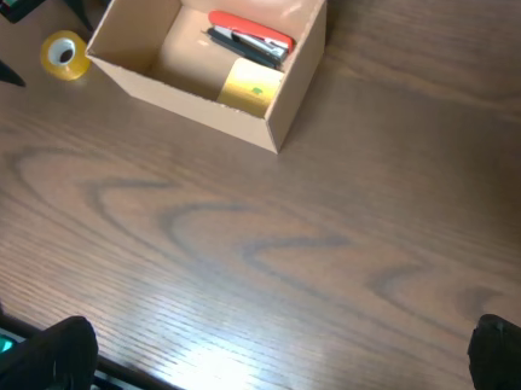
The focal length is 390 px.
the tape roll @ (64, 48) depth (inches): 18
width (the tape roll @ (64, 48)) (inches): 2
